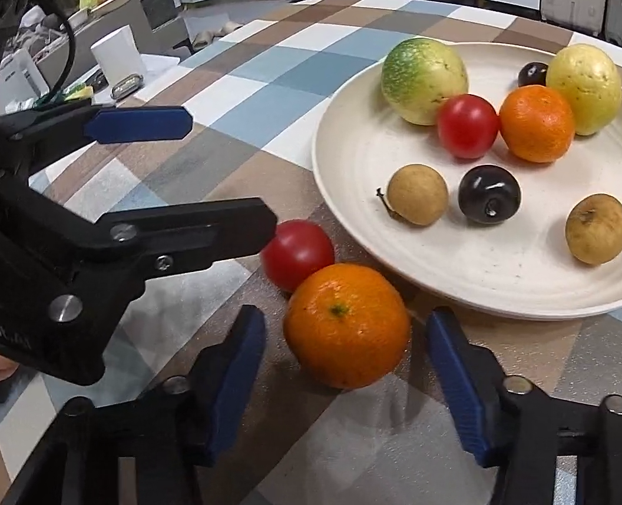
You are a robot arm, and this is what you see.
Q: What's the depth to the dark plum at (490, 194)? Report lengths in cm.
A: approximately 13.1 cm
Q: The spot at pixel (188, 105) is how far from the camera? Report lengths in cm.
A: approximately 29.7 cm
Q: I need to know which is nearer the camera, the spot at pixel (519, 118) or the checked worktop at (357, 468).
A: the checked worktop at (357, 468)
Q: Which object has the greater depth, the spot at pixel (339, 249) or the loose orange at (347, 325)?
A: the spot at pixel (339, 249)
